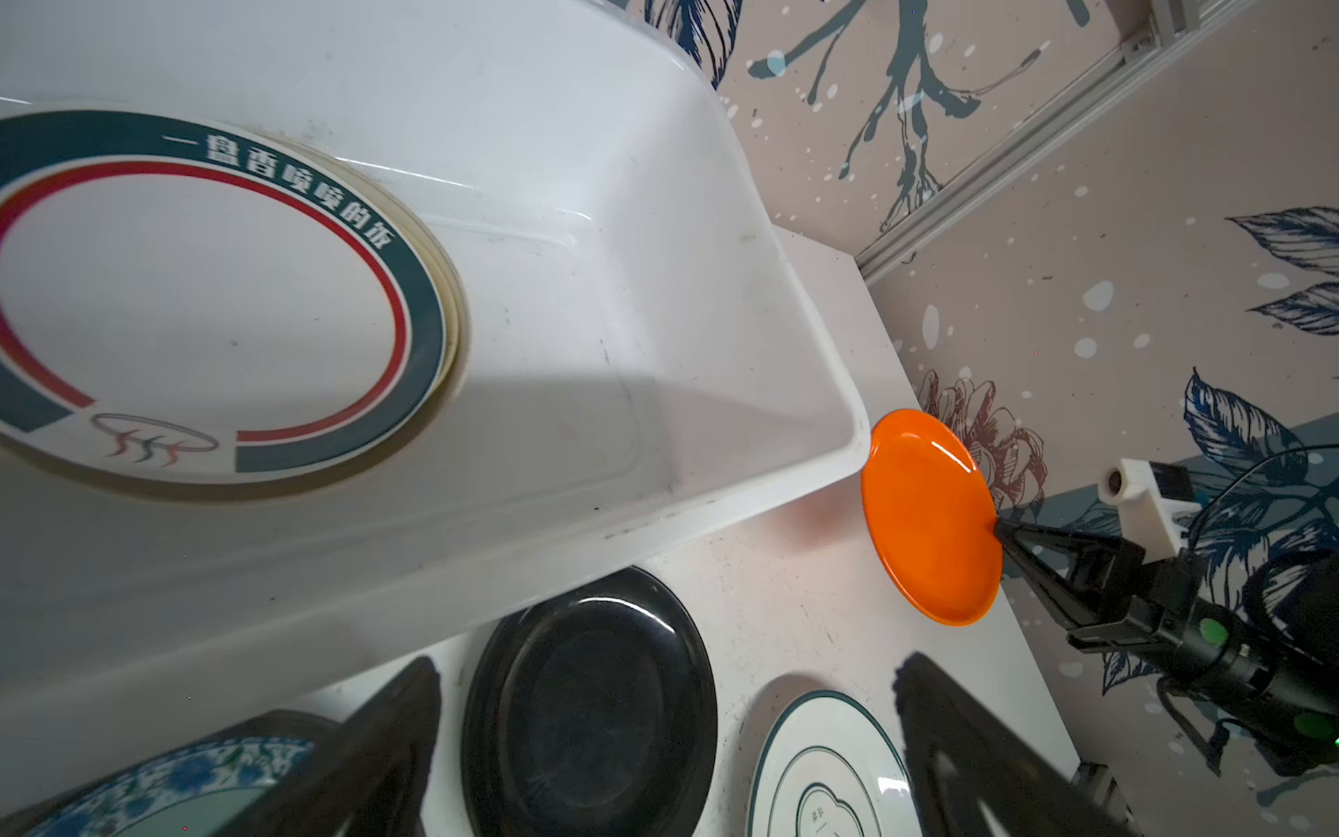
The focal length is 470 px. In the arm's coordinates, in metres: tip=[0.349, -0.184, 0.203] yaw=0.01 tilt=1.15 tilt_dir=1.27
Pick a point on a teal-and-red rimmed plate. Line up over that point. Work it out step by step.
Teal-and-red rimmed plate: at (234, 303)
Spot straight below the gripper: (435, 717)
Error right in the image ≈ -0.134 m
Error up in the image ≈ 0.151 m
Image right, in the arm's axes = (cos(yaw), sin(yaw)) = (cos(0.01), sin(0.01)) = (1.000, 0.010)
Image up, in the arm's axes = (-sin(yaw), cos(yaw)) = (-0.010, 1.000)
Move = error right × image right + error up × image up = -0.134 × (1.000, 0.010) + 0.151 × (-0.010, 1.000) = (-0.136, 0.150) m
New position = tip + move = (0.349, -0.184) + (-0.136, 0.150) = (0.213, -0.034) m
Distance to move = √((-0.136)² + 0.150²) = 0.202 m
Lined up already (within 0.02 m)? 0.202 ≥ 0.02, so no
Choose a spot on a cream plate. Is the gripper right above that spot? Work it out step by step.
Cream plate: at (830, 782)
Spot straight below the gripper: (435, 717)
Error right in the image ≈ 0.278 m
Error up in the image ≈ -0.033 m
Image right, in the arm's axes = (cos(yaw), sin(yaw)) = (cos(0.01), sin(0.01)) = (1.000, 0.010)
Image up, in the arm's axes = (-sin(yaw), cos(yaw)) = (-0.010, 1.000)
Move = error right × image right + error up × image up = 0.278 × (1.000, 0.010) + (-0.033) × (-0.010, 1.000) = (0.278, -0.030) m
New position = tip + move = (0.349, -0.184) + (0.278, -0.030) = (0.627, -0.214) m
Distance to move = √(0.278² + (-0.030)²) = 0.280 m
Lined up (within 0.02 m)? 0.280 ≥ 0.02, so no
